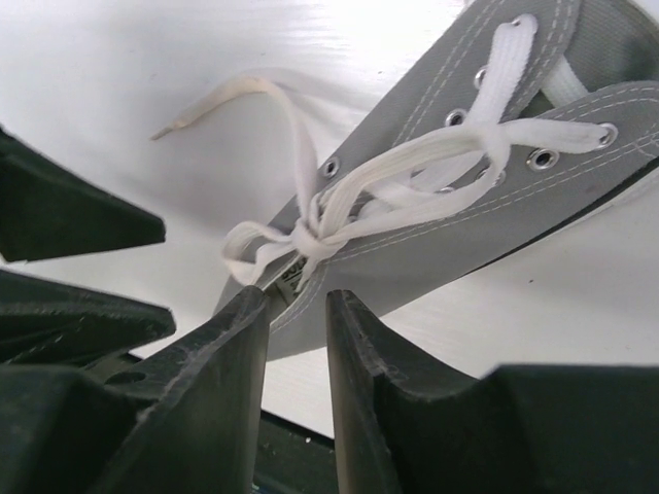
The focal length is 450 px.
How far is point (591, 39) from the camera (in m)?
0.127
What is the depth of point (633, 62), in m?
0.125
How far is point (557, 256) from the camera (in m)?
0.186
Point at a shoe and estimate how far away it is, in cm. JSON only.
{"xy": [553, 98], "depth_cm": 13.4}
